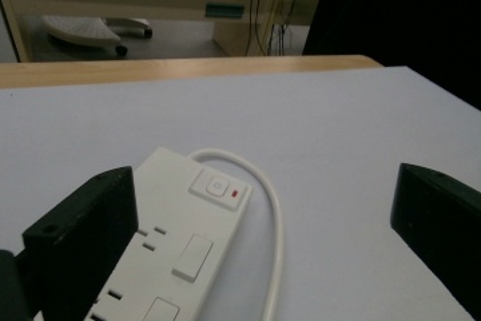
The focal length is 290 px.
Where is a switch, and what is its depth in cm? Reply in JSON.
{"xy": [193, 257], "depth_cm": 17.1}
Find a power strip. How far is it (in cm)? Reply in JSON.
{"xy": [193, 199], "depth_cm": 20.4}
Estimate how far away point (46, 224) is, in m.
0.062
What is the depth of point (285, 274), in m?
0.202
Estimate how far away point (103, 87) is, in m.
0.327
